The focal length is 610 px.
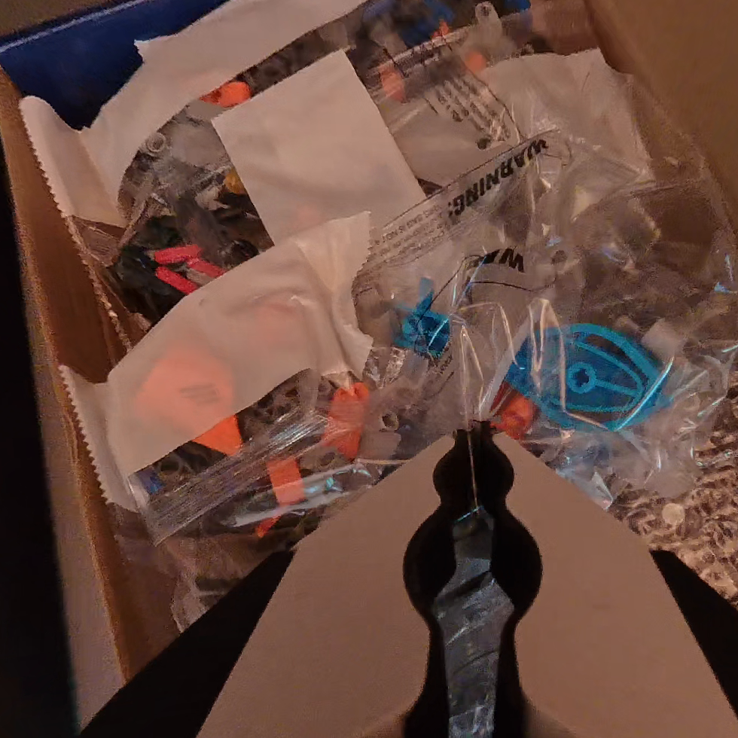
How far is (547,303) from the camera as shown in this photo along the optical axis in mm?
167

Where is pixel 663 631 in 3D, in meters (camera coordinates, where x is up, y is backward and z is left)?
(-0.034, -0.069, -0.039)

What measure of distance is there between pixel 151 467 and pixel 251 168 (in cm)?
11.1

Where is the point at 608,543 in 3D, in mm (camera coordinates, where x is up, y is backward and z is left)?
(-27, -87, -38)

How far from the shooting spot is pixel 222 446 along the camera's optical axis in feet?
0.639

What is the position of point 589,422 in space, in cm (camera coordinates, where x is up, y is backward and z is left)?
(-1.4, -15.8, -6.0)

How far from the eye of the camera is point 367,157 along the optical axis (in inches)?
9.16

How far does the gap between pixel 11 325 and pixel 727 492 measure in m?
0.291

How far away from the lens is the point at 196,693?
0.070 meters

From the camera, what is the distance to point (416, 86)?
24.5 cm

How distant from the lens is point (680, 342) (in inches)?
6.82

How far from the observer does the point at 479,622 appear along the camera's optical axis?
154mm

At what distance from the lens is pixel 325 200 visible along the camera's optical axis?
22.9 cm

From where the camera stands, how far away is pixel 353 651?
0.073m

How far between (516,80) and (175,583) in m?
0.209

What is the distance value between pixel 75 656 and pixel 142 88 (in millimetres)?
215
